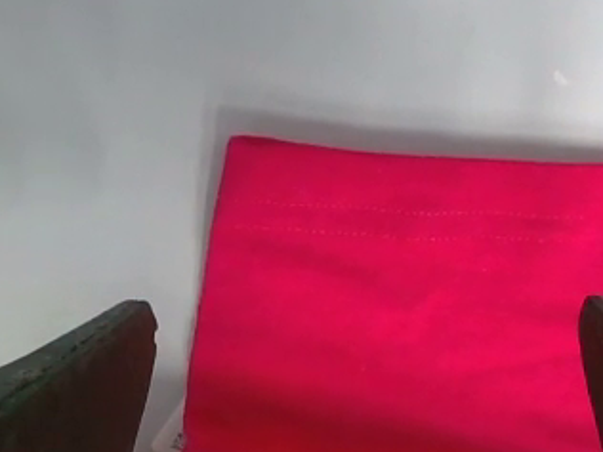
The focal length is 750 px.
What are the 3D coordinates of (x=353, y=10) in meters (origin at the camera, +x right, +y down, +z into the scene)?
(0.012, -0.049, 0.168)

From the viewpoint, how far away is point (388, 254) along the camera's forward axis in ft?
0.627

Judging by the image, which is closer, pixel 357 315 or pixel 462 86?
pixel 462 86

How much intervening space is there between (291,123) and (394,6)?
0.036 meters

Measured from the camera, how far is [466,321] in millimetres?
202

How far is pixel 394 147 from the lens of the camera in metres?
0.182

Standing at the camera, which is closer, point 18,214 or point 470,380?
point 18,214

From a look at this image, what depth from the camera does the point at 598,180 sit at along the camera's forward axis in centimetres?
18.9

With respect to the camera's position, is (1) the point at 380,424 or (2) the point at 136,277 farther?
(1) the point at 380,424

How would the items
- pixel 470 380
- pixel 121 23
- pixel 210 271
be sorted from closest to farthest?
pixel 121 23 → pixel 210 271 → pixel 470 380

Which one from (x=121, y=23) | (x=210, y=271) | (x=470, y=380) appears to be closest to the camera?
(x=121, y=23)

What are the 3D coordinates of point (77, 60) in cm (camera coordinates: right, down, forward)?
(-4.8, -3.6, 16.7)

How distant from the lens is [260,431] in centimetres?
20.7

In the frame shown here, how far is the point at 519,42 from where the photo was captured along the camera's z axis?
174mm

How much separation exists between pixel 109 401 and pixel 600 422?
0.288ft

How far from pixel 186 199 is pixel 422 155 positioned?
2.31 inches

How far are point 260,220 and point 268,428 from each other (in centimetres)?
6.2

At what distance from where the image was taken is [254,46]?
16.9 centimetres

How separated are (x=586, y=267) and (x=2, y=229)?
0.150 m

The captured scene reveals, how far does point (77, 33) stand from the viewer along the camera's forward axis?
16.5cm

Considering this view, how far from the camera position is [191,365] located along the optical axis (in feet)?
0.652

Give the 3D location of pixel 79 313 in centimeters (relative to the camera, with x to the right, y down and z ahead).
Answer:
(-5.5, 2.2, 19.3)

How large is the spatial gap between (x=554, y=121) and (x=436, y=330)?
64mm
